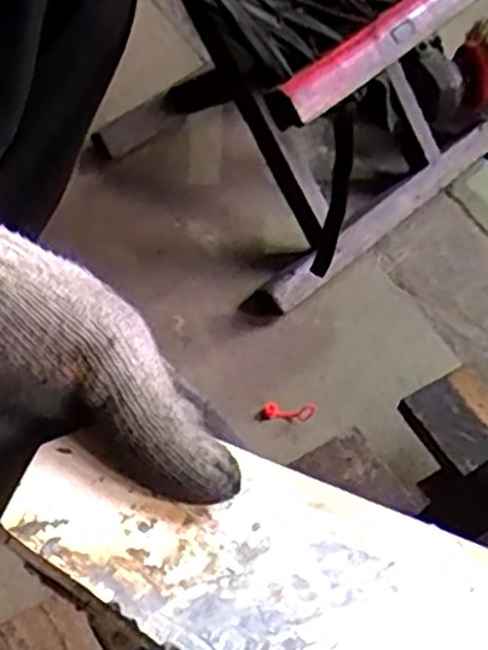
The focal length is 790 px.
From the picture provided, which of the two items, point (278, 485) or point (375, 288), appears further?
point (375, 288)

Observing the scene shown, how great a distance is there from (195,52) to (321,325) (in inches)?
16.16

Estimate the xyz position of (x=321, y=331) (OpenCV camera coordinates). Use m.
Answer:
(0.071, 0.009, 0.731)

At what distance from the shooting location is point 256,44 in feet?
1.905

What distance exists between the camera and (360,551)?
27.1 centimetres

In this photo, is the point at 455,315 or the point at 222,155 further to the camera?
the point at 222,155

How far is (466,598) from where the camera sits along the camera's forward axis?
0.888 feet

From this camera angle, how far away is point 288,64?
1.844 ft

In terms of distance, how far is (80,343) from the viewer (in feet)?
0.791

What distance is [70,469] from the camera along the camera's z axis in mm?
257

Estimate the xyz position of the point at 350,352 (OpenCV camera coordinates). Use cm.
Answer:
(9.6, 2.7, 71.8)

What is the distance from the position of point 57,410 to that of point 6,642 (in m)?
0.271

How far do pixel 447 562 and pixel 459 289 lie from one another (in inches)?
20.28

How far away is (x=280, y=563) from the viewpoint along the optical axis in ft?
0.840

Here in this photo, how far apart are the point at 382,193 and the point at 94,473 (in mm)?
603

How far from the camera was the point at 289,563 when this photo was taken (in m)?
0.257

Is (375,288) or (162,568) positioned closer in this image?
(162,568)

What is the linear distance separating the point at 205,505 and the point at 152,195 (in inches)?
23.26

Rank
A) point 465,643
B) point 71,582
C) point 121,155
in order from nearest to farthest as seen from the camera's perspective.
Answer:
point 71,582 < point 465,643 < point 121,155

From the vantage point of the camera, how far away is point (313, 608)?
24.9 centimetres

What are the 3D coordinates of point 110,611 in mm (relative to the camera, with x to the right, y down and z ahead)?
(-40, 87, 228)

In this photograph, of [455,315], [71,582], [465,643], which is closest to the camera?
[71,582]

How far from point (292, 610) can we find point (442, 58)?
2.533 feet
